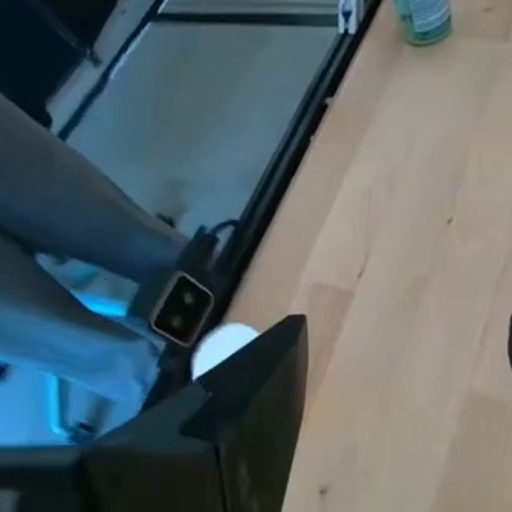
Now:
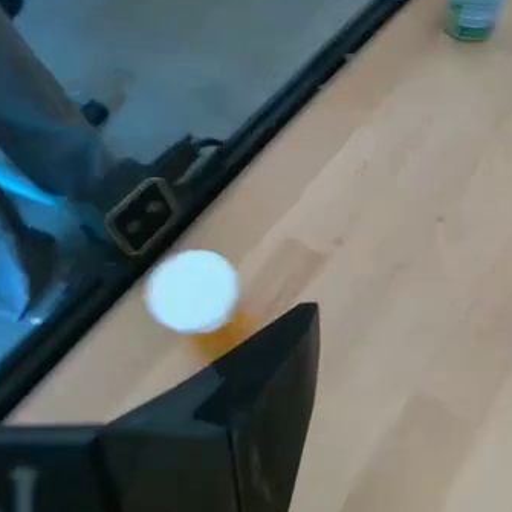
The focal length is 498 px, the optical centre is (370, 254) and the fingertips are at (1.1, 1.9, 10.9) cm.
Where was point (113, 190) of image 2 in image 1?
[150, 296]
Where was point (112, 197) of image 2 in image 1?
[149, 303]
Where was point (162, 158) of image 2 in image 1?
[184, 254]
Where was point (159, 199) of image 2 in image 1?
[192, 289]
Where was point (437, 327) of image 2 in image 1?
[471, 326]
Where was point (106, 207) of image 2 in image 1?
[145, 313]
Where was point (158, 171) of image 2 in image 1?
[181, 266]
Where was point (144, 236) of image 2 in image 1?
[190, 327]
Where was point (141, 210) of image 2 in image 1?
[180, 304]
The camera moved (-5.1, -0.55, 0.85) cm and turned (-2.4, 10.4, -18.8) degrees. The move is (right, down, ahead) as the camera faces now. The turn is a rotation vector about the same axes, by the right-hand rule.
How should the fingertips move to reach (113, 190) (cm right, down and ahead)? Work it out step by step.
In image 1: (150, 296)
Lens distortion: small
Without the rotation = (150, 296) rotated by (2.4, -10.4, 18.8) degrees = (34, 182)
Parallax in x = 34 - 113 = -79 px
Pixels from centre = 34 - 370 = -336 px
Depth = (focal length * move right - pixels from centre * move ahead) / parallax = (498 * (-5.1) - (-336) * 0.85) / (-79) = (-2539.8 - (-285.6)) / (-79) = -2254.2 / (-79) = 28.5 cm
Right of the camera = (x - centre x) * depth / focal length = (113 - 370) * 28.5 / 498 = -14.7 cm
Down from the camera = (y - centre y) * depth / focal length = (190 - 254) * 28.5 / 498 = -3.7 cm
Offset = (right, down, depth) - fingertips = (-14.7, -3.7, 28.5) - (1.1, 1.9, 10.9) = (-15.8, -5.6, 17.6) cm
Between the fingers? no
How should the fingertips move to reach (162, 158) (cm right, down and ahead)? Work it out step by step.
In image 1: (184, 254)
Lens distortion: small
Without the rotation = (184, 254) rotated by (2.4, -10.4, 18.8) degrees = (88, 151)
Parallax in x = 88 - 162 = -74 px
Pixels from centre = 88 - 370 = -282 px
Depth = (focal length * move right - pixels from centre * move ahead) / parallax = (498 * (-5.1) - (-282) * 0.85) / (-74) = (-2539.8 - (-239.7)) / (-74) = -2300.1 / (-74) = 31.1 cm
Right of the camera ~ -13.1 cm
Down from the camera ~ -6.1 cm
Offset = (right, down, depth) - fingertips = (-13.1, -6.1, 31.1) - (1.1, 1.9, 10.9) = (-14.2, -8.0, 20.2) cm
Between the fingers? no
